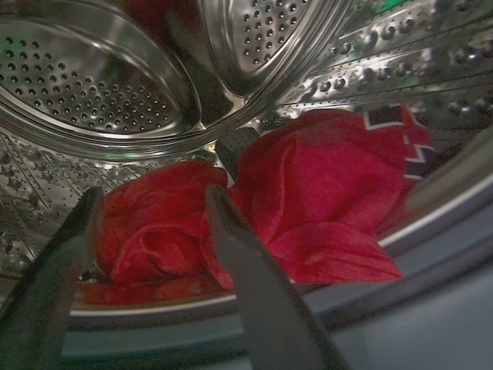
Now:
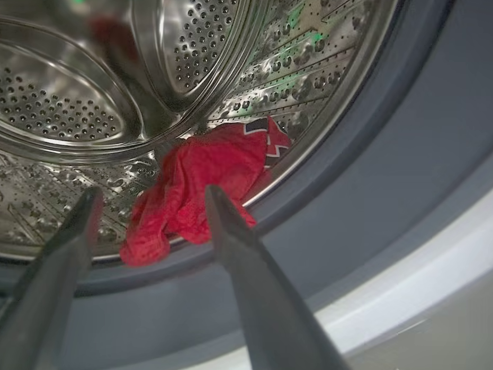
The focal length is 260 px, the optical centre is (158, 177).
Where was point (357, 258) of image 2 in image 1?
out of view
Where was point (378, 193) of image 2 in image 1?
out of view
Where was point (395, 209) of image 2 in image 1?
out of view
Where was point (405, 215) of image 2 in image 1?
out of view
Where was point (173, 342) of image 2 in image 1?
out of view
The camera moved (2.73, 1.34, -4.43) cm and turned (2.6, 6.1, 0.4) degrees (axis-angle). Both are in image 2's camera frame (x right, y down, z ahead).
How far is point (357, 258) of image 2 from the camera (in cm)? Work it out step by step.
Match in image 1: out of view, so can't triangulate
Depth by eye: about 14.9 cm
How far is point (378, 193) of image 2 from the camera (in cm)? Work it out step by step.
Match in image 1: out of view, so can't triangulate
Depth by eye: about 15.3 cm
